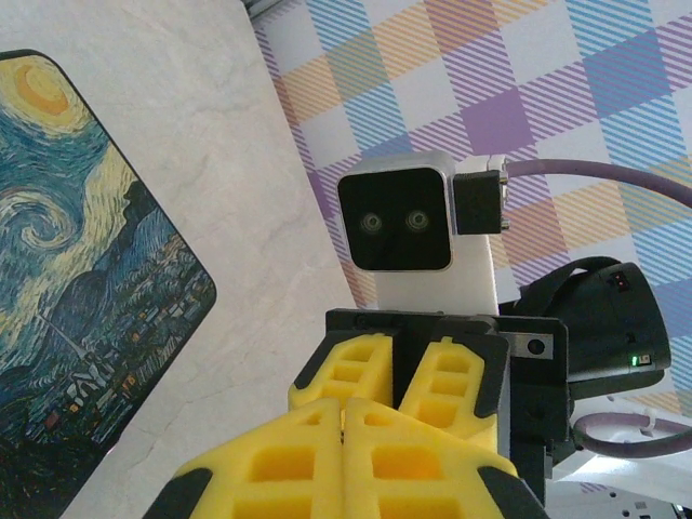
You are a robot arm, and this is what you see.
From where the picture was taken, the surface at x=316, y=394 is about 127 mm away.
The photo places the surface at x=88, y=65 at a depth of 360 mm.
Of the surface at x=106, y=256 and the surface at x=488, y=268, the one in front from the camera's view is the surface at x=488, y=268.
Looking at the surface at x=551, y=340 and the surface at x=513, y=119, what sits nearer the lens is the surface at x=551, y=340.
The surface at x=426, y=254 appears at a camera distance of 164 mm.
